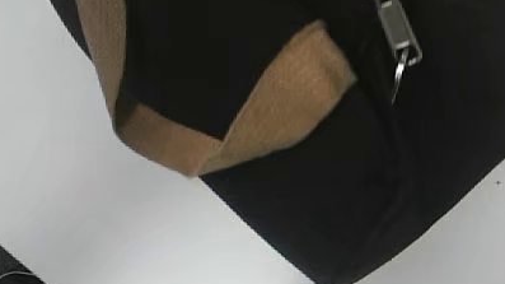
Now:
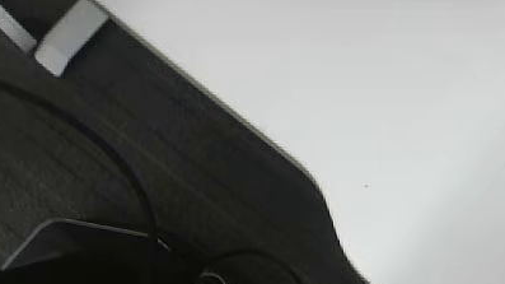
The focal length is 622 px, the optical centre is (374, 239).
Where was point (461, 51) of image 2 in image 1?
out of view
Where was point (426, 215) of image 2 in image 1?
out of view
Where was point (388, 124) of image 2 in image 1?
out of view
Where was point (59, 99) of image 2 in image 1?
hidden
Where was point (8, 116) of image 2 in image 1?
out of view
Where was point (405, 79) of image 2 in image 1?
out of view
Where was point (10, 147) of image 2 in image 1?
out of view
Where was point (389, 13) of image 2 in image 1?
out of view
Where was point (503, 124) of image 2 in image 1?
out of view
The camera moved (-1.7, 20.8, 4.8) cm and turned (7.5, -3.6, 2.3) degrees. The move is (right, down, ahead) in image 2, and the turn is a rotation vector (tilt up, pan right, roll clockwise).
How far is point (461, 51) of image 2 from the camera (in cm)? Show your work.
Same point in image 1: out of view, so can't triangulate
Depth ≈ 30.4 cm
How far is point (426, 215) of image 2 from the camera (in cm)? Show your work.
Same point in image 1: out of view, so can't triangulate
Depth ≈ 28.9 cm
